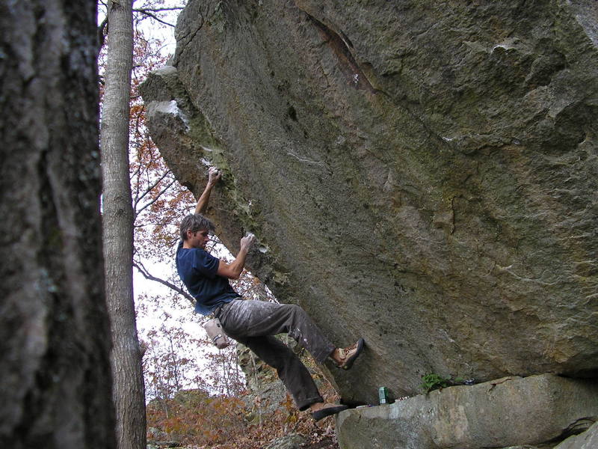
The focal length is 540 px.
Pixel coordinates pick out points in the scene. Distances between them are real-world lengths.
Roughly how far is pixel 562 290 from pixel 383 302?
1.67 m

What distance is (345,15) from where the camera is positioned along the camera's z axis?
13.6 ft

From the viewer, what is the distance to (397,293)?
16.5ft

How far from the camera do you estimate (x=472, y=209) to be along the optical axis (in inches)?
166

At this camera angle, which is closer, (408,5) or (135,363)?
(408,5)

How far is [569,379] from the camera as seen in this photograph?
4.20 meters

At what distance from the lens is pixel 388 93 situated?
13.8 feet

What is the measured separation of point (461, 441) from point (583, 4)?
11.4 ft

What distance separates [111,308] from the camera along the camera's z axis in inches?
223

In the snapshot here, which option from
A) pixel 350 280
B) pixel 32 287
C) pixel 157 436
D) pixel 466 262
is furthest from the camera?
pixel 157 436

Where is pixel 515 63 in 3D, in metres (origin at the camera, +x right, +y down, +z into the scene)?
(1.49, -1.11, 3.71)

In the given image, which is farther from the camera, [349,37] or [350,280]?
[350,280]

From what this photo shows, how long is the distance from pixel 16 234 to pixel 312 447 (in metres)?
6.59

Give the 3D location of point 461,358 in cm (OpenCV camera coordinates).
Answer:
(145, 120, 479)

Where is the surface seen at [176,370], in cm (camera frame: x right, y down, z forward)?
(-386, 457, 1688)

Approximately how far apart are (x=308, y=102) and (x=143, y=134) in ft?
31.2

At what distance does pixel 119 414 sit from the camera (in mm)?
5270

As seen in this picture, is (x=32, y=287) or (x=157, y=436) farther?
(x=157, y=436)

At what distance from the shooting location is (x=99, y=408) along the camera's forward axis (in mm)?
1159

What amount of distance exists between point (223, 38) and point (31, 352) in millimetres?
4809

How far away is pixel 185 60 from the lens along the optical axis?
19.4 ft

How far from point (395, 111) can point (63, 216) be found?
3453 millimetres

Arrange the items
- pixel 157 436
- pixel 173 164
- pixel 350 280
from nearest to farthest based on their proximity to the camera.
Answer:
pixel 350 280 → pixel 173 164 → pixel 157 436
